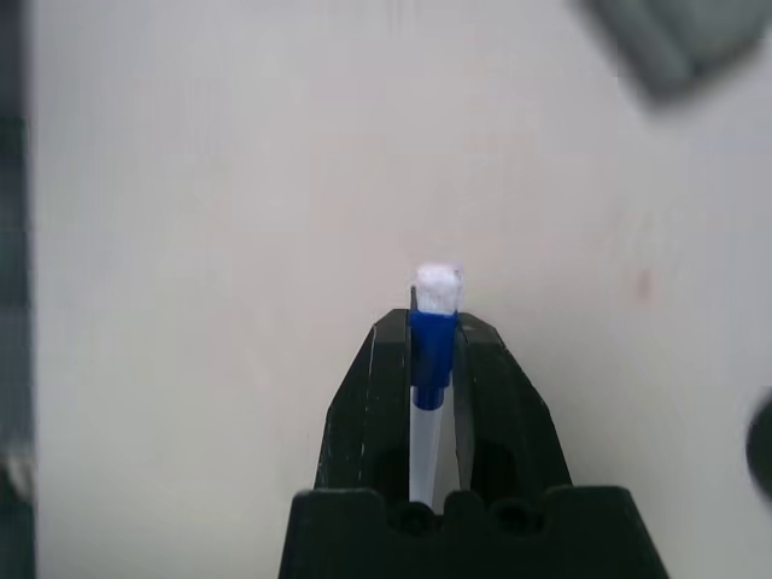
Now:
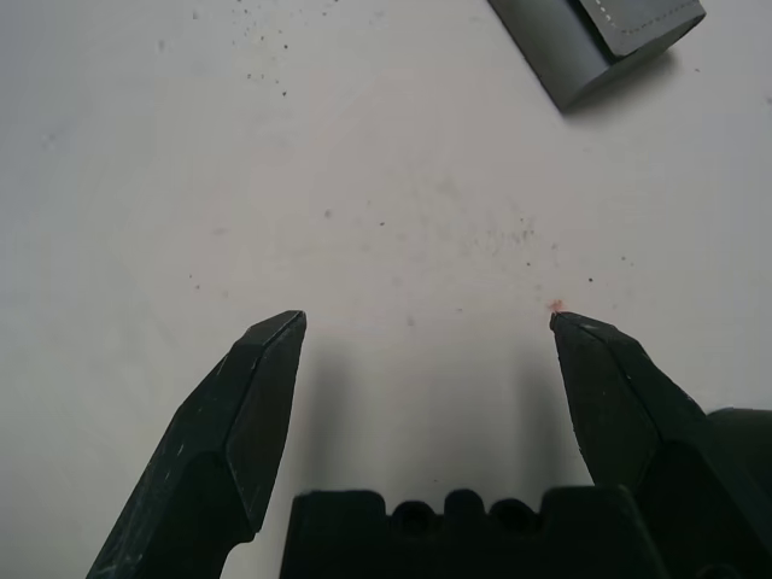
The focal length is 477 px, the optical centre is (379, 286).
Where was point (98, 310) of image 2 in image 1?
[241, 294]
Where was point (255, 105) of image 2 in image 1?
[361, 110]
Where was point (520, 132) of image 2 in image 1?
[603, 119]
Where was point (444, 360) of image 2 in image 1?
[532, 332]
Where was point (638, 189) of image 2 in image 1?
[721, 169]
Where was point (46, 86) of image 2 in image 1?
[190, 106]
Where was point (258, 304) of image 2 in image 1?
[371, 286]
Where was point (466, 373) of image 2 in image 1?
[552, 344]
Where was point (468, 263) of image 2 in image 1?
[554, 245]
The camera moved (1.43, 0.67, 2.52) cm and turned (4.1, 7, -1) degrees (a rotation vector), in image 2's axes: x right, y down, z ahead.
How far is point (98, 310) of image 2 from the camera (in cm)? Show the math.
Match in image 1: (241, 294)
Lens distortion: small
With the camera's turn undone = (241, 294) rotated by (-4.1, -7, 1) degrees = (174, 326)
Parallax in x = 174 − 98 = 76 px
Pixels from centre = 174 − 379 = -205 px
Depth = (focal length × move right − pixels from centre × move ahead) ÷ parallax = (477 × 1.43 − (-205) × 2.52) ÷ 76 = (682.11 − (-516.6)) ÷ 76 = 1198.71 ÷ 76 = 15.8 cm
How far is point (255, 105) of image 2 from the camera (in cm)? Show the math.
Match in image 1: (361, 110)
Lens distortion: small
With the camera's turn undone = (361, 110) rotated by (-4.1, -7, 1) degrees = (306, 145)
Parallax in x = 306 − 255 = 51 px
Pixels from centre = 306 − 379 = -73 px
Depth = (focal length × move right − pixels from centre × move ahead) ÷ parallax = (477 × 1.43 − (-73) × 2.52) ÷ 51 = (682.11 − (-183.96)) ÷ 51 = 866.07 ÷ 51 = 17.0 cm
